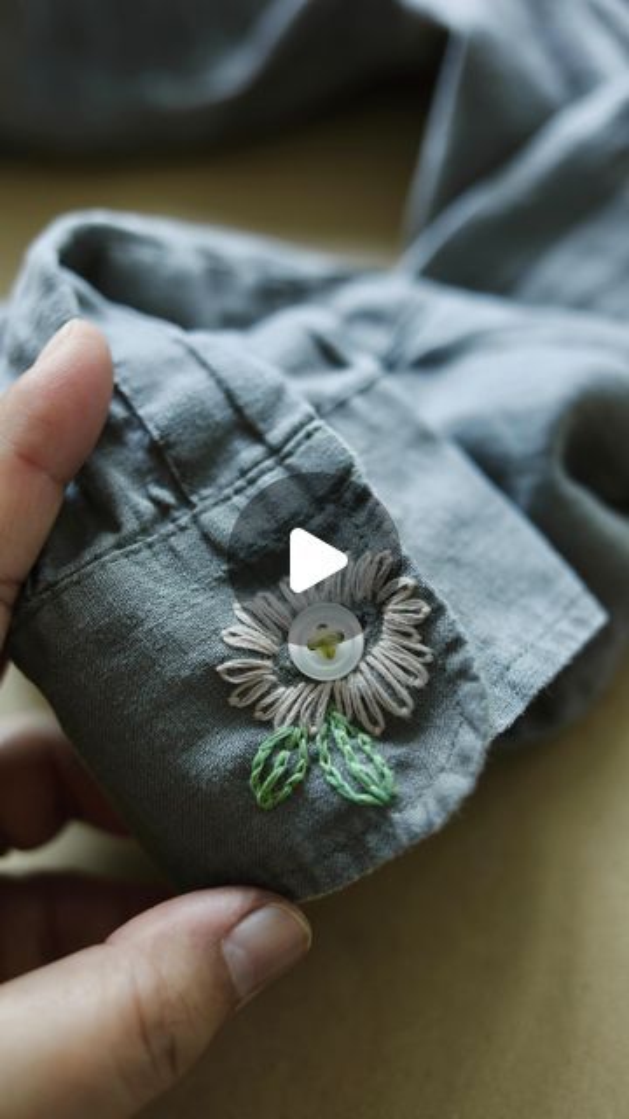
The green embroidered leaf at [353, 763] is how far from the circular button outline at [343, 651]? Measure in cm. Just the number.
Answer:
1.7
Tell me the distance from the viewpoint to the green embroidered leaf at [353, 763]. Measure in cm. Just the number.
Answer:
22.3
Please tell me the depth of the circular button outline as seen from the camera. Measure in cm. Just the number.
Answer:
22.7
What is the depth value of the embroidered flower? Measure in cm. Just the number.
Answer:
22.6
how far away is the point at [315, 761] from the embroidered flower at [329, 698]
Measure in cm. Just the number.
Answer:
1.0
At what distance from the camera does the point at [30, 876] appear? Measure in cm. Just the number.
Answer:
27.4
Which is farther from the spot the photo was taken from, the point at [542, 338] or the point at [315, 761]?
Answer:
point at [542, 338]
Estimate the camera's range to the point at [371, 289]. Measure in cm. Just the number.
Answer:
29.8
